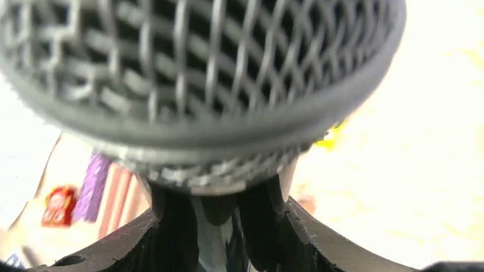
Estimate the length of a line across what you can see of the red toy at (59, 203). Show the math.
True span ≈ 7.1 cm
Edge pixels: (57, 226), (62, 186)
Span in the image = sqrt((62 - 57)^2 + (226 - 186)^2) = 40 px
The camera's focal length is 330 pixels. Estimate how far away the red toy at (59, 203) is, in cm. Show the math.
Depth = focal length * true span / span in the image = 330 * 7.1 / 40 = 58.6 cm
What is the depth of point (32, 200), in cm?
61.1
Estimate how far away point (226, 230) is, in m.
0.11
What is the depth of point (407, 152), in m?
0.48
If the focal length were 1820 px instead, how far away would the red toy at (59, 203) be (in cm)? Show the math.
Depth = focal length * true span / span in the image = 1820 * 7.1 / 40 = 323.1 cm
